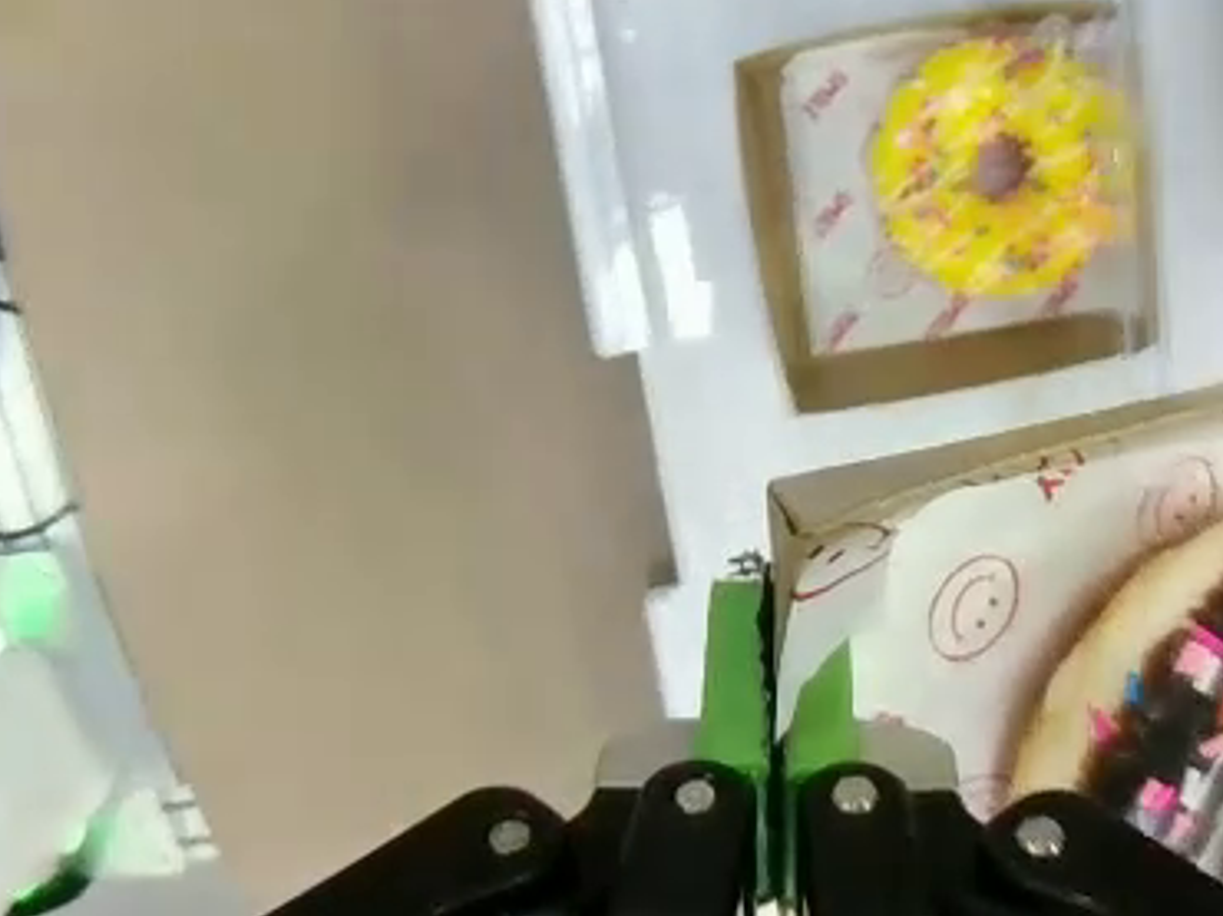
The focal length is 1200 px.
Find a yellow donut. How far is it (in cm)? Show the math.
Location: (996, 157)
Edges: (870, 165), (1125, 165)
Size in pixels = 1125 - 870 = 255 px
Physical size ≈ 9.2 cm
Depth = focal length * physical size / size in pixels = 1200 * 9.2 / 255 = 43.3 cm
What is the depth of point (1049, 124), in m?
0.404
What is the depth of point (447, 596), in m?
0.482
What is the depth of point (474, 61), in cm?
42.4
